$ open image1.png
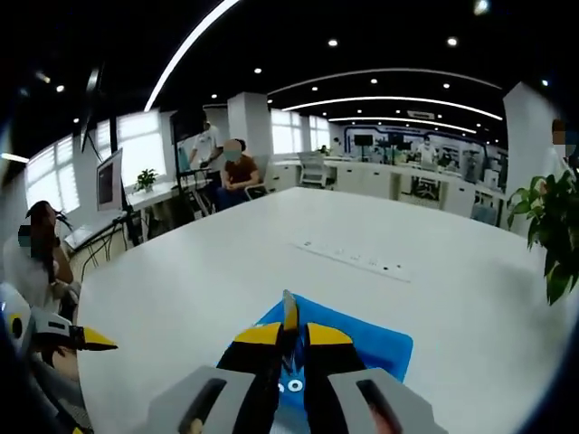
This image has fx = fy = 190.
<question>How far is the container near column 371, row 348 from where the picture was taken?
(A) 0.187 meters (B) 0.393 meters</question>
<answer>A</answer>
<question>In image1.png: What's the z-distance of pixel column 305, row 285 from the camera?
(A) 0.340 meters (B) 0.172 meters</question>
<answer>A</answer>
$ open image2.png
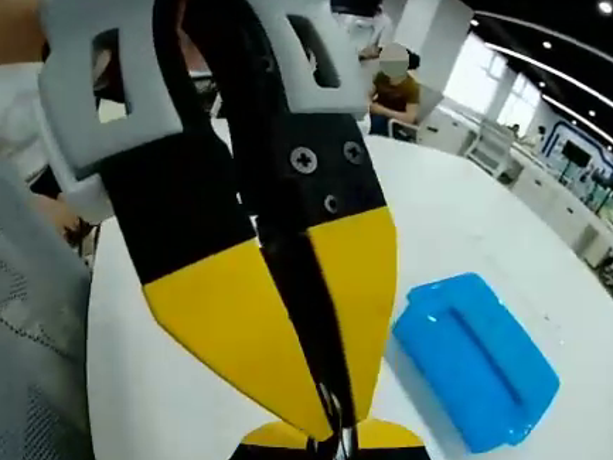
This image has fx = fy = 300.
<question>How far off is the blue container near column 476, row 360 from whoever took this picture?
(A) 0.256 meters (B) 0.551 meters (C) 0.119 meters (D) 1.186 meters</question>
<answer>A</answer>
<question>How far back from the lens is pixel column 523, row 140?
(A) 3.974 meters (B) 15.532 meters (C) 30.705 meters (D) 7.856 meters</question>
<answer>A</answer>
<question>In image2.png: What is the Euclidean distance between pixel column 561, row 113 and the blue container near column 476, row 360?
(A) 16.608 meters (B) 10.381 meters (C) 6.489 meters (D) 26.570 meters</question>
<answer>C</answer>
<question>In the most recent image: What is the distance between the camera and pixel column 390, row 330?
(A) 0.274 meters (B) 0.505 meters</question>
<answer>A</answer>
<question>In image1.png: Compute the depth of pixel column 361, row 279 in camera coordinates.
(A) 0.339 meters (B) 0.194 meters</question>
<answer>A</answer>
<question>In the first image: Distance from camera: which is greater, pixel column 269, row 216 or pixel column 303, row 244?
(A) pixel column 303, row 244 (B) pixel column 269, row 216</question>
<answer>B</answer>
